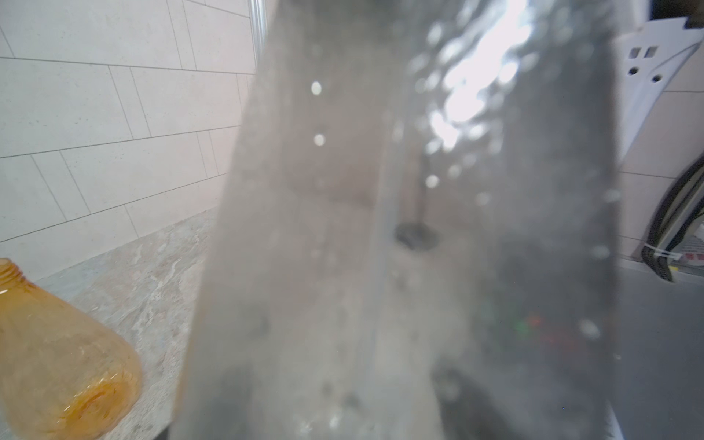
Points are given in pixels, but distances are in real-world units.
Based on this photo, what's the distance between the point at (x=89, y=365) and the point at (x=118, y=19)? 22.6 in
Is the point at (x=119, y=399) less than 20 in away from where the picture was taken? (yes/no) Yes
How far from the camera would you say the point at (x=184, y=236) is? 21.4 in
For the point at (x=126, y=331) and the point at (x=118, y=19), whose distance to the camera is larger? The point at (x=118, y=19)
